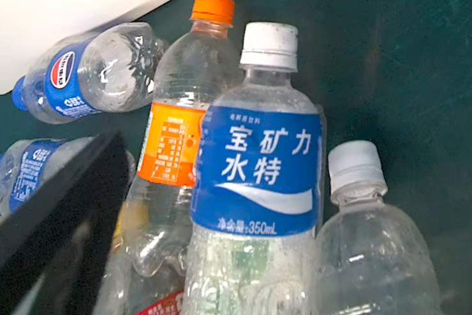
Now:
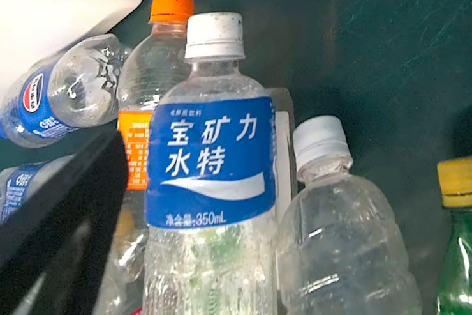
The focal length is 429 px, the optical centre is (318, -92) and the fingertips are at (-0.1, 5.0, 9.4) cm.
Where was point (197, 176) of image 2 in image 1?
[252, 184]
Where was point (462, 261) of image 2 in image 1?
out of view
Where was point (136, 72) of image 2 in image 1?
[174, 67]
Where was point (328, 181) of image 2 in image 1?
[362, 207]
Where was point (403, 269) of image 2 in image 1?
[437, 307]
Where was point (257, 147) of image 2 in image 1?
[308, 163]
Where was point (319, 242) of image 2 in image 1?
[359, 268]
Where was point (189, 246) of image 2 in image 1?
[237, 253]
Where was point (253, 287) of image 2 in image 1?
[293, 303]
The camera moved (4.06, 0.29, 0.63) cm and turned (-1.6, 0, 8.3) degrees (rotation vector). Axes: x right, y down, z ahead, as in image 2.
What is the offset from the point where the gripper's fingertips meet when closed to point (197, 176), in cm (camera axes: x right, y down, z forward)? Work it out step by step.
In image 1: (252, 184)
Lens distortion: small
Corrected for the turn = (252, 184) rotated by (1.6, 0, -8.3) degrees = (292, 174)
Shift in x = 292 - 197 = 95 px
Pixels from centre = 292 - 318 = -26 px
Depth = (focal length × move right - pixels from centre × move ahead) / shift = (429 × 4.06 - (-26) × 0.63) / 95 = (1741.74 - (-16.38)) / 95 = 1758.12 / 95 = 18.5 cm
Right of the camera ≈ -5.3 cm
Down from the camera ≈ 10.9 cm
From the fingertips = (right, down, depth) - fingertips = (-5.3, 10.9, 18.5) - (-0.1, 5.0, 9.4) = (-5.2, 5.9, 9.1) cm
Between the fingers? no
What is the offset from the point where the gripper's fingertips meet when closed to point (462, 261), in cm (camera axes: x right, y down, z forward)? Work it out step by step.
In image 1: out of view, so can't triangulate
Estimated depth ≈ 19.3 cm
Right of the camera ≈ 6.5 cm
Down from the camera ≈ 14.9 cm
From the fingertips = (right, down, depth) - fingertips = (6.5, 14.9, 19.3) - (-0.1, 5.0, 9.4) = (6.6, 9.9, 9.9) cm
Between the fingers? no
